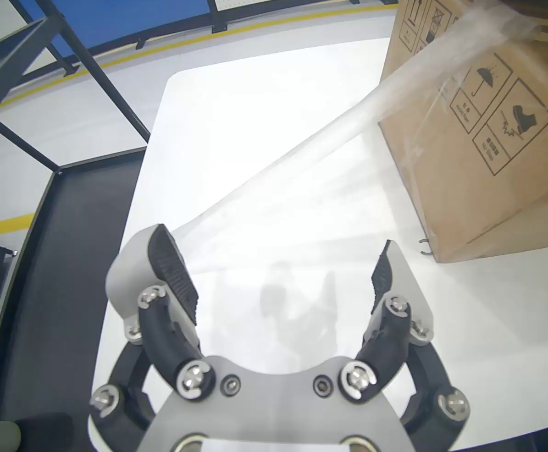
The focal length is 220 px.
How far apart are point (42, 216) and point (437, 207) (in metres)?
0.93

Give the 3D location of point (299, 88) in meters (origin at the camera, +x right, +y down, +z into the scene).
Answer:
(0.042, -0.233, 0.369)

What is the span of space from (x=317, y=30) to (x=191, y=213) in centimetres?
207.0

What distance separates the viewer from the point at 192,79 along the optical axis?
428 mm

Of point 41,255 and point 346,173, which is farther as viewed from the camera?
point 41,255

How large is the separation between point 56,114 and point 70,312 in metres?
2.04

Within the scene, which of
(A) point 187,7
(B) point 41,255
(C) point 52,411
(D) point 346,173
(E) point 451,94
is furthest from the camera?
(A) point 187,7

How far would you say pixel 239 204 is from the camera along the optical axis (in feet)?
0.91

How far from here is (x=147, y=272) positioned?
0.08m

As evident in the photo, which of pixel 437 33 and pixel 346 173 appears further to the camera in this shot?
pixel 346 173

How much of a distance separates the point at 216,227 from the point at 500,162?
259 mm

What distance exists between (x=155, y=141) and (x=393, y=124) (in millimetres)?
356

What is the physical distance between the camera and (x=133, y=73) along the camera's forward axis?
5.889 feet

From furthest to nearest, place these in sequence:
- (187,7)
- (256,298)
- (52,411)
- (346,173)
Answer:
(187,7) > (52,411) > (346,173) > (256,298)

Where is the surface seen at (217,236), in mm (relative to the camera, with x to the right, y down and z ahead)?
(-67, 13, 262)

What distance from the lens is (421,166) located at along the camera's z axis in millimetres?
217

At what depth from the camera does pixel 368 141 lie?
0.30 metres

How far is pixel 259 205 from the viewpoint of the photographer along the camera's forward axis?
0.900 ft

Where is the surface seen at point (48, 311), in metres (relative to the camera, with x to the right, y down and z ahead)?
(-0.517, 0.194, 0.468)

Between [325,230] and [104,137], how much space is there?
1722mm

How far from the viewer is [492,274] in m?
0.20

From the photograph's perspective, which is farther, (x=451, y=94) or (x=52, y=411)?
(x=52, y=411)

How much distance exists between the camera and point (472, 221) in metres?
0.16
